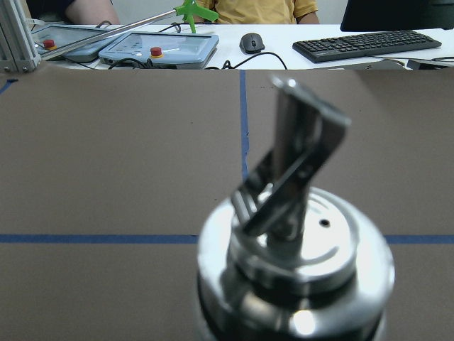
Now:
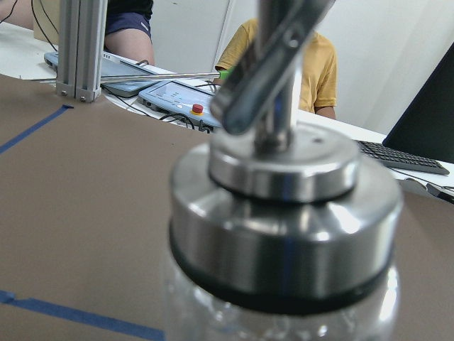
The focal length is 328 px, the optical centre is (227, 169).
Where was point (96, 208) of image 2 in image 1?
[37, 157]
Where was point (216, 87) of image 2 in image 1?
[181, 25]
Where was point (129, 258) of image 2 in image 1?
[65, 188]
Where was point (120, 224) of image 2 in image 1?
[59, 164]
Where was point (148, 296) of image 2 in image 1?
[81, 213]
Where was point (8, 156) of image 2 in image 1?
out of view
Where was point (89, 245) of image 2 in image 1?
[29, 186]
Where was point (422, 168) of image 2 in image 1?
[408, 47]
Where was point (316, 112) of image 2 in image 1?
[298, 23]
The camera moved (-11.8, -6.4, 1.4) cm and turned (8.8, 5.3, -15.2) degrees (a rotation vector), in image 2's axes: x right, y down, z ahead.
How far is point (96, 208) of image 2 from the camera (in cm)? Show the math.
Match in image 1: (37, 157)
Lens distortion: small
Without the rotation = (37, 157) rotated by (-8.8, -5.3, 15.2) degrees = (-1, 151)
Parallax in x = -1 - 96 = -97 px
Pixels from centre = -1 - 227 = -228 px
Depth = (focal length * move right - pixels from centre * move ahead) / parallax = (328 * (-11.8) - (-228) * 1.4) / (-97) = (-3870.4 - (-319.2)) / (-97) = -3551.2 / (-97) = 36.6 cm
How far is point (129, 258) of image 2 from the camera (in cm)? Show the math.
Match in image 1: (65, 188)
Lens distortion: small
Without the rotation = (65, 188) rotated by (-8.8, -5.3, 15.2) degrees = (17, 191)
Parallax in x = 17 - 129 = -112 px
Pixels from centre = 17 - 227 = -210 px
Depth = (focal length * move right - pixels from centre * move ahead) / parallax = (328 * (-11.8) - (-210) * 1.4) / (-112) = (-3870.4 - (-294)) / (-112) = -3576.4 / (-112) = 31.9 cm
